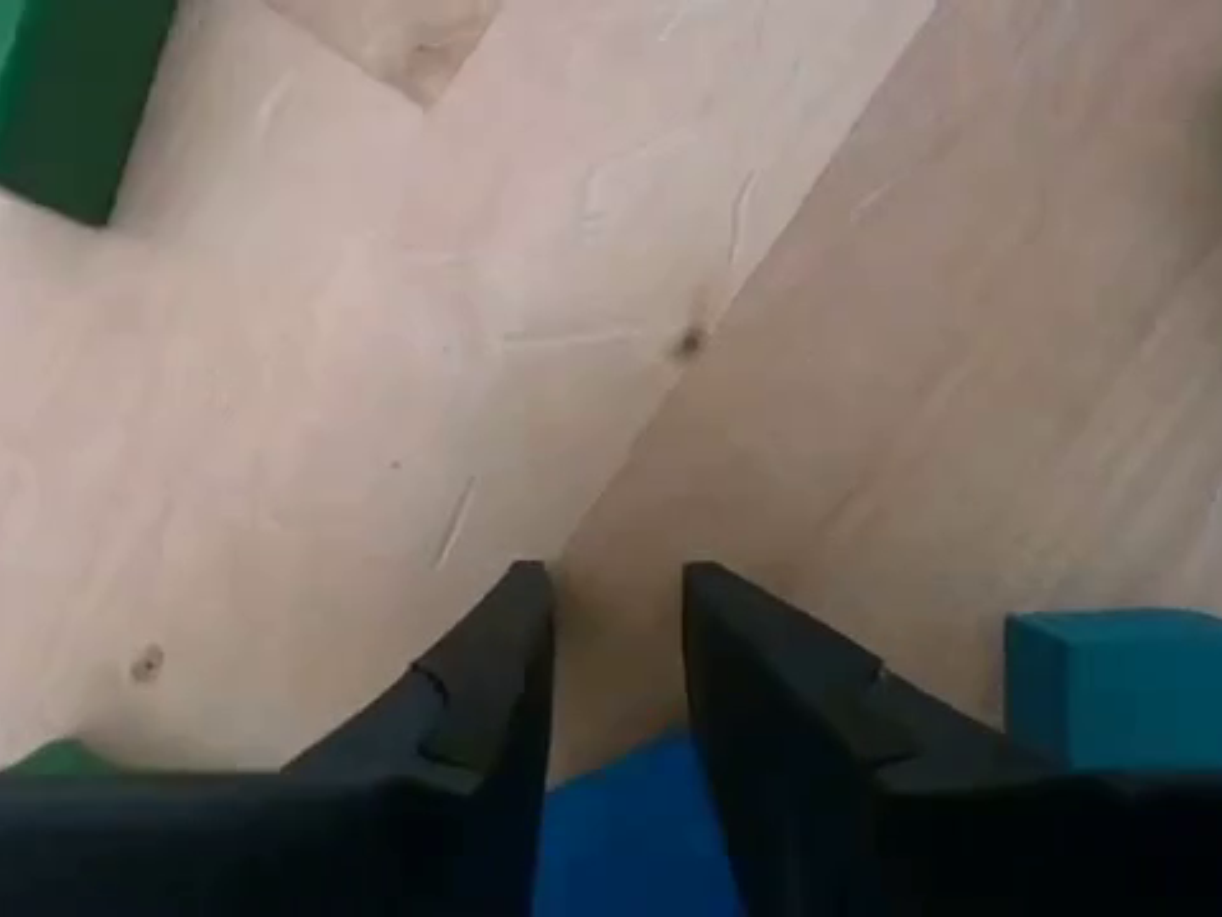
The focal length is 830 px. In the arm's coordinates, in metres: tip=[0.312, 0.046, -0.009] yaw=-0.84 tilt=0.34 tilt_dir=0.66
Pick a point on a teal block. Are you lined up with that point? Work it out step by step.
Teal block: at (1136, 691)
Where the gripper would land: (606, 610)
Gap right in the image ≈ 0.060 m
Gap up in the image ≈ -0.008 m
Image right, in the arm's axes = (cos(yaw), sin(yaw)) = (cos(-0.84), sin(-0.84)) = (0.667, -0.745)
Image up, in the arm's axes = (-sin(yaw), cos(yaw)) = (0.745, 0.667)
Move = gap right × image right + gap up × image up = 0.060 × (0.667, -0.745) + (-0.008) × (0.745, 0.667) = (0.034, -0.050) m
Goal = tip + move = (0.312, 0.046) + (0.034, -0.050) = (0.346, -0.004) m
Distance to move = √(0.034² + (-0.050)²) = 0.060 m
Lined up (within 0.02 m)? 0.060 ≥ 0.02, so no
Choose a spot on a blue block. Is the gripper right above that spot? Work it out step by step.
Blue block: at (617, 818)
Where the gripper would land: (606, 610)
Gap right in the image ≈ 0.001 m
Gap up in the image ≈ -0.028 m
Image right, in the arm's axes = (cos(yaw), sin(yaw)) = (cos(-0.84), sin(-0.84)) = (0.667, -0.745)
Image up, in the arm's axes = (-sin(yaw), cos(yaw)) = (0.745, 0.667)
Move = gap right × image right + gap up × image up = 0.001 × (0.667, -0.745) + (-0.028) × (0.745, 0.667) = (-0.020, -0.019) m
Goal = tip + move = (0.312, 0.046) + (-0.020, -0.019) = (0.292, 0.027) m
Distance to move = √((-0.020)² + (-0.019)²) = 0.028 m
Lined up (within 0.02 m)? 0.028 ≥ 0.02, so no
